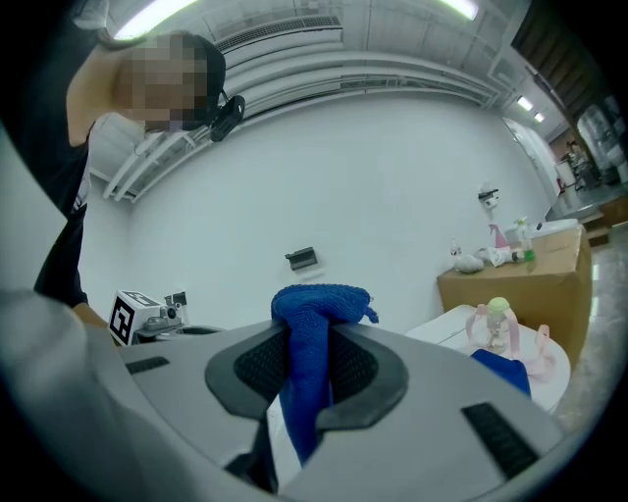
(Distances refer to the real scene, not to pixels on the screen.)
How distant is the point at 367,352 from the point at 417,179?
1.334 metres

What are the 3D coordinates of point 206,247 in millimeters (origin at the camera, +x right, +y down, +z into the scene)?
(-850, -2, 1059)

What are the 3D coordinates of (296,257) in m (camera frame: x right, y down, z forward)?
(-0.086, 0.057, 0.869)

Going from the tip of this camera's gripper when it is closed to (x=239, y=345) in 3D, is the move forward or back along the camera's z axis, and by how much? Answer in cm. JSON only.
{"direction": "back", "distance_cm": 4.4}

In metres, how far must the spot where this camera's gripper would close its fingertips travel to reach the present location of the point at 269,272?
0.903

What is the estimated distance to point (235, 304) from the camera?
954 mm

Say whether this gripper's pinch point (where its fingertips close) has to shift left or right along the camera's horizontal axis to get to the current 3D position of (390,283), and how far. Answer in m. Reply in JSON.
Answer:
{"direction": "right", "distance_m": 0.502}

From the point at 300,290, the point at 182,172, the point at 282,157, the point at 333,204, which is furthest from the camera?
the point at 182,172

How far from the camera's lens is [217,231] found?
3.505 ft

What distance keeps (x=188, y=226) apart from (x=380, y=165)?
1.718m

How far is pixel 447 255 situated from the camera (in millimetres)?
830

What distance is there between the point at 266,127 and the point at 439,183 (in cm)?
165.3

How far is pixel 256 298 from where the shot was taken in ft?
3.094

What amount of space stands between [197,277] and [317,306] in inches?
52.50

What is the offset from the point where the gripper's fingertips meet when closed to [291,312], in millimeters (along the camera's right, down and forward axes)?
(-6, -11, -15)

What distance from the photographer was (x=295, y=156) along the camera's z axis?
1.102 meters

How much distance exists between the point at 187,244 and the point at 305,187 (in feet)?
3.708

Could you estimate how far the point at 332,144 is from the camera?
42.87 inches

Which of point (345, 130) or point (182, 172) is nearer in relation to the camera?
point (345, 130)

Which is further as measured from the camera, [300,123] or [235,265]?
[300,123]

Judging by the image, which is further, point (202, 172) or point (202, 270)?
point (202, 172)

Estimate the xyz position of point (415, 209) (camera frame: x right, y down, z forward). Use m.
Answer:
(0.746, -0.276, 0.917)

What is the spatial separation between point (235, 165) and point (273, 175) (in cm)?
42.4

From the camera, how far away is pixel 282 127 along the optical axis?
118.1cm

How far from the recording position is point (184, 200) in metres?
1.185

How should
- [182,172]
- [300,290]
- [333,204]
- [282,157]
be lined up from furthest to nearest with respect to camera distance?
[182,172]
[282,157]
[333,204]
[300,290]

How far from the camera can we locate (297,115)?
3.918 feet
